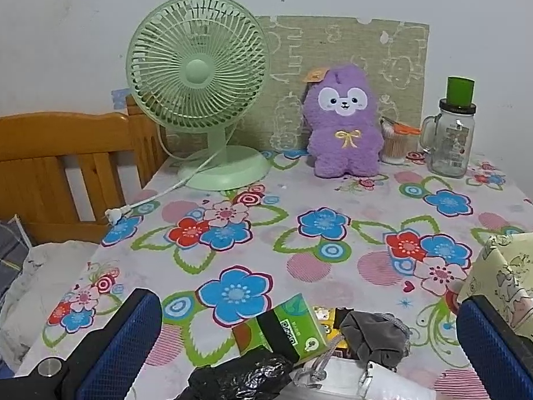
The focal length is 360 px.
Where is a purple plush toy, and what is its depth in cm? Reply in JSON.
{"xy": [344, 121], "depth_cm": 62.5}
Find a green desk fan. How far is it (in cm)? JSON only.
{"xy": [202, 87], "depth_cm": 47.9}
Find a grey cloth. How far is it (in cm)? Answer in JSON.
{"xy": [373, 335], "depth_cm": 27.0}
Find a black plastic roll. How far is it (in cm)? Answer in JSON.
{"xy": [226, 391], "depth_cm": 22.1}
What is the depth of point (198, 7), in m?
0.44
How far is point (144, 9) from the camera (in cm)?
61.6
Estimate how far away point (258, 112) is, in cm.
73.4
